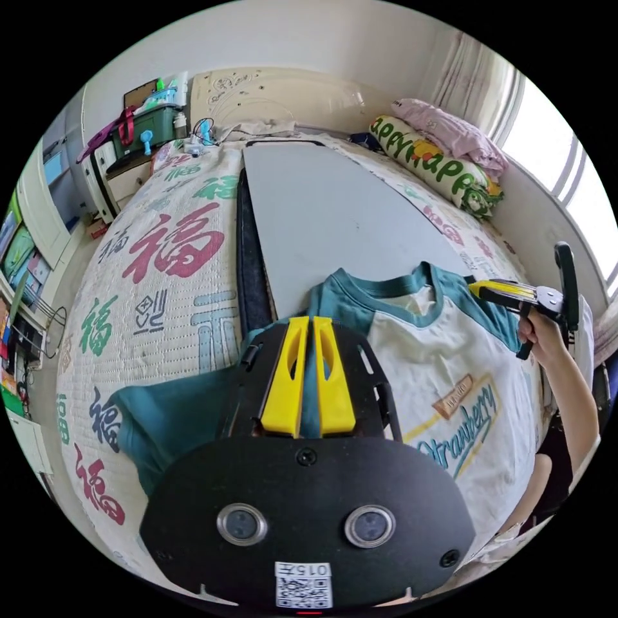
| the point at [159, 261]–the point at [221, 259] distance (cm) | 18.0 |
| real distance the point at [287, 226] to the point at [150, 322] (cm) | 37.8 |
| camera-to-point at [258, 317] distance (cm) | 29.7 |
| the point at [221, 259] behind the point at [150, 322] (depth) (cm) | 9.6 |
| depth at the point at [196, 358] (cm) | 25.8 |
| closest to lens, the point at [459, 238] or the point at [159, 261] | point at [159, 261] |
